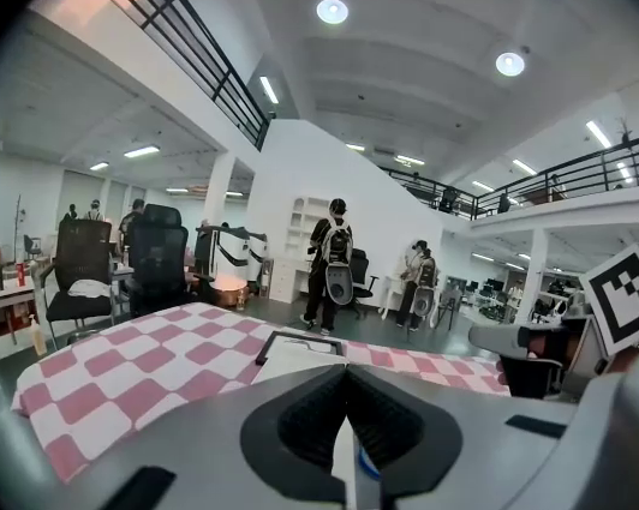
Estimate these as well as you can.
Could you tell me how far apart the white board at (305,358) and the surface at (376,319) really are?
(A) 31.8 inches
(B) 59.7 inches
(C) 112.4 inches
C

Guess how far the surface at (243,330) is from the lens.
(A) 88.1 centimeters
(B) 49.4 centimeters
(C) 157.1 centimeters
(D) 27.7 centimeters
B

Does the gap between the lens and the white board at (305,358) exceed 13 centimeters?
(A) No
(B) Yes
B

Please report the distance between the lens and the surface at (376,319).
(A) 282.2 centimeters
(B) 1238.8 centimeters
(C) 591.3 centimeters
A

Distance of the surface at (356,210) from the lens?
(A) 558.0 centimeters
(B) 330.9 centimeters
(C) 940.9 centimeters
B

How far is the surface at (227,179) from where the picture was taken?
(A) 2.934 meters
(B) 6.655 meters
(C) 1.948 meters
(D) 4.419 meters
A

